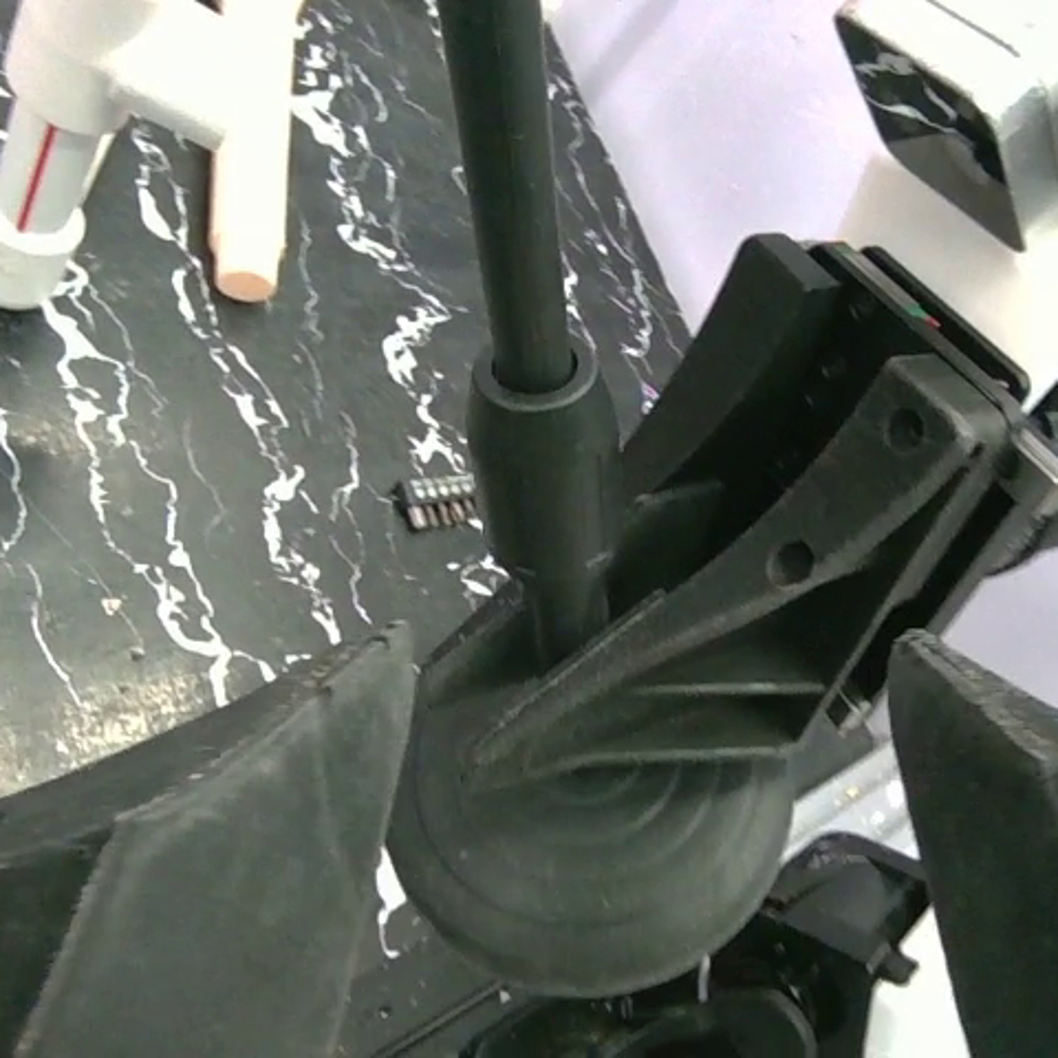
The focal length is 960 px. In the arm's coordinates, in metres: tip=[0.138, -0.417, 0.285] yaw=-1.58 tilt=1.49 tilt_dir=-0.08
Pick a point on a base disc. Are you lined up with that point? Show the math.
Base disc: at (594, 847)
Spot straight below the gripper: (132, 919)
Gap right in the picture ≈ 0.052 m
Gap up in the picture ≈ -0.004 m
Picture right, in the arm's axes = (cos(yaw), sin(yaw)) = (cos(-1.58), sin(-1.58)) = (-0.009, -1.000)
Picture up, in the arm's axes = (-sin(yaw), cos(yaw)) = (1.000, -0.009)
Move = gap right × picture right + gap up × picture up = 0.052 × (-0.009, -1.000) + (-0.004) × (1.000, -0.009) = (-0.004, -0.052) m
Target = tip + move = (0.138, -0.417) + (-0.004, -0.052) = (0.134, -0.469) m
Distance to move = √((-0.004)² + (-0.052)²) = 0.052 m
Lined up (within 0.02 m)? 0.052 ≥ 0.02, so no
